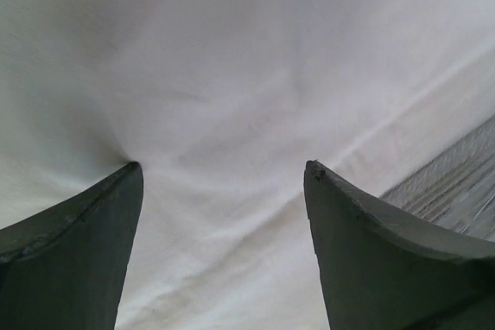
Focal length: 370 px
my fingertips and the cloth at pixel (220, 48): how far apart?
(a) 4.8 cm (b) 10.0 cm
a
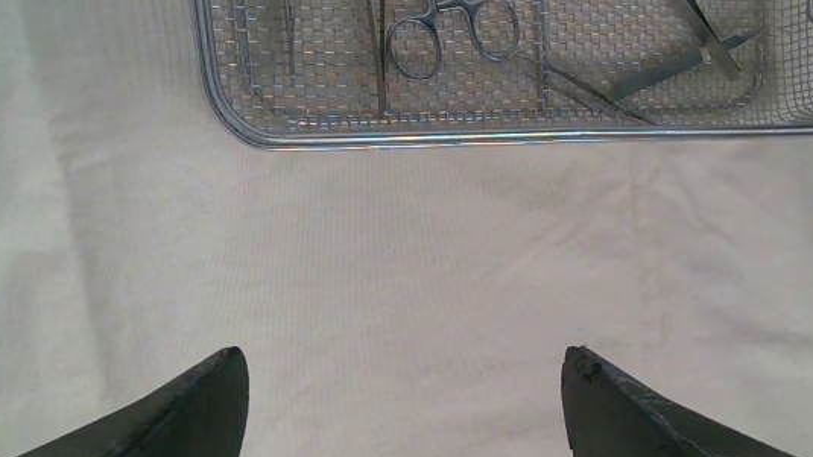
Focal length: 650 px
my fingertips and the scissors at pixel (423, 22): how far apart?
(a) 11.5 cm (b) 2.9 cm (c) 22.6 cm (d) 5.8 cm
c
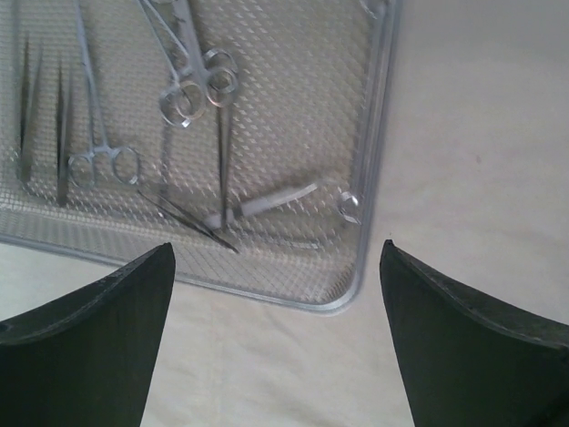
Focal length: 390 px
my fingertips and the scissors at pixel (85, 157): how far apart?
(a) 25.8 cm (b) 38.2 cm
a
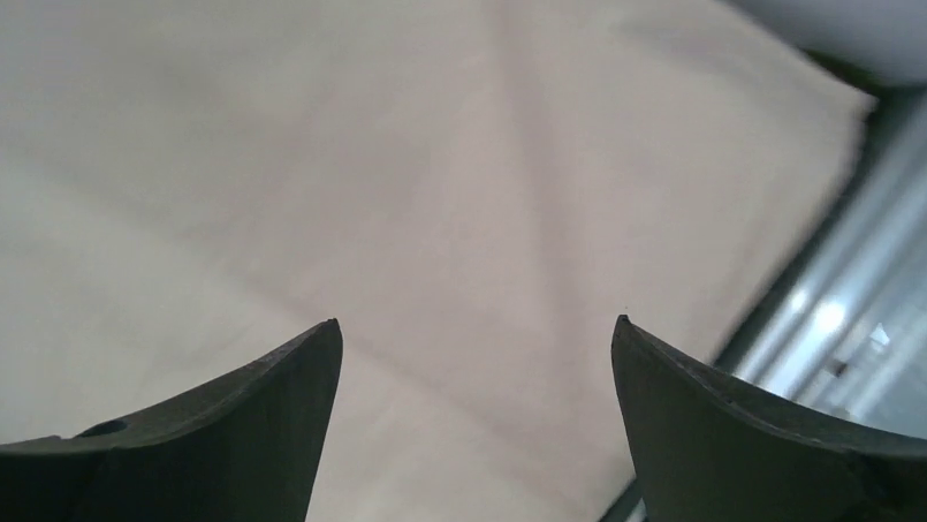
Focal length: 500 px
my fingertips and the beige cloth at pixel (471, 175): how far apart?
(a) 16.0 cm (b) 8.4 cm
a
